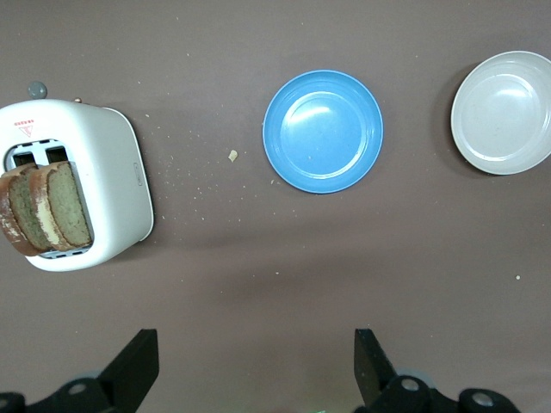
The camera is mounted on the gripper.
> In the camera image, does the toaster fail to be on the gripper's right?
Yes
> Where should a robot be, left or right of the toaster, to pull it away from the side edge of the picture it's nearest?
Right
